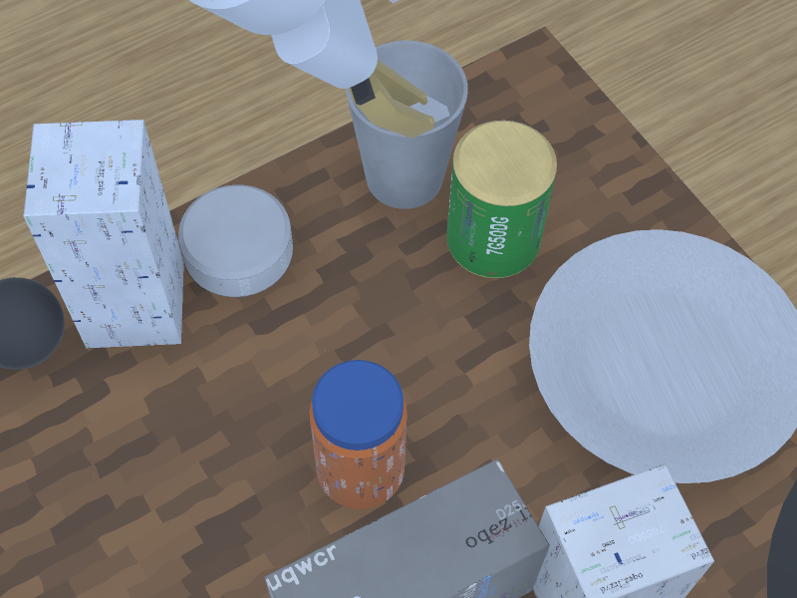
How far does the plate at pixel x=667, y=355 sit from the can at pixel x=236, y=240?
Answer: Around 13.2 in
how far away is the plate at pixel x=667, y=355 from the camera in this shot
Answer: Around 35.7 in
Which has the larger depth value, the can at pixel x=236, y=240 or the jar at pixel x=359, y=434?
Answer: The can
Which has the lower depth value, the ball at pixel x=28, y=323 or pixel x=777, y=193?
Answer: The ball at pixel x=28, y=323
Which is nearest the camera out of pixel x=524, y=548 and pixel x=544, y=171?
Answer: Pixel x=524, y=548
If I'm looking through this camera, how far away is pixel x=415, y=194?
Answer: Around 37.5 in
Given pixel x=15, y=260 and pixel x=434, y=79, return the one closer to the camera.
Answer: Pixel x=434, y=79
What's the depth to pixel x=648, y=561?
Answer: Around 27.7 in
